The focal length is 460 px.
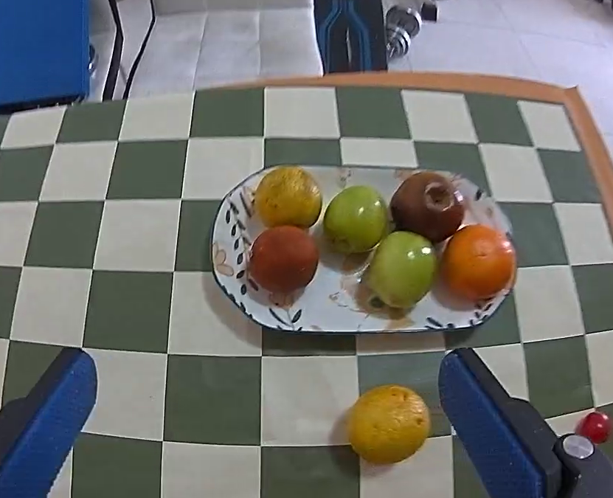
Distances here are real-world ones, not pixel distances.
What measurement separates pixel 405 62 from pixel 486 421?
1.703 metres

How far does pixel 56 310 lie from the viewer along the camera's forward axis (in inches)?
14.85

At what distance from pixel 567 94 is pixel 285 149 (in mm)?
421

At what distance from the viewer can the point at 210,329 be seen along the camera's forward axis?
384 millimetres

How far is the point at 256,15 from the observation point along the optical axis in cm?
100.9

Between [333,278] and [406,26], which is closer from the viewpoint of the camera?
[333,278]

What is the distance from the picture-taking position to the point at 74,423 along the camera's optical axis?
0.094m

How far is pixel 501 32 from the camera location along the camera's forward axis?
1.740 m

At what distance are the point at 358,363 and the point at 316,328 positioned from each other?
5.4 centimetres

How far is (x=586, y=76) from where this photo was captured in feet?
5.507

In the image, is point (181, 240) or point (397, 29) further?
point (397, 29)

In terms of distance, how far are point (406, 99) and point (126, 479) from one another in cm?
49.3

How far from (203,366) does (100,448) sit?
119 millimetres

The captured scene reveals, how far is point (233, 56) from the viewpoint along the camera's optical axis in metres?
0.947

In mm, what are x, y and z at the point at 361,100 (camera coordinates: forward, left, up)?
(502, -65, 170)

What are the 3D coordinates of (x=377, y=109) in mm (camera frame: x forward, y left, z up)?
(499, -83, 159)

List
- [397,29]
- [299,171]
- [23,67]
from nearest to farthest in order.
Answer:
[299,171] < [23,67] < [397,29]

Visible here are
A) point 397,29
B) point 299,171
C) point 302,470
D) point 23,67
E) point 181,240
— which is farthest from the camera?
point 397,29

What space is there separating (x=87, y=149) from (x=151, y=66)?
0.563m

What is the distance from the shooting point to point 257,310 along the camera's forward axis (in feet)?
1.212

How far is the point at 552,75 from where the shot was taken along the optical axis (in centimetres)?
164.8

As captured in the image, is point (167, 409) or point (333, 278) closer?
point (167, 409)

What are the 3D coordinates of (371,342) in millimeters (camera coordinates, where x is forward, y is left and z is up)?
(388, -57, -82)
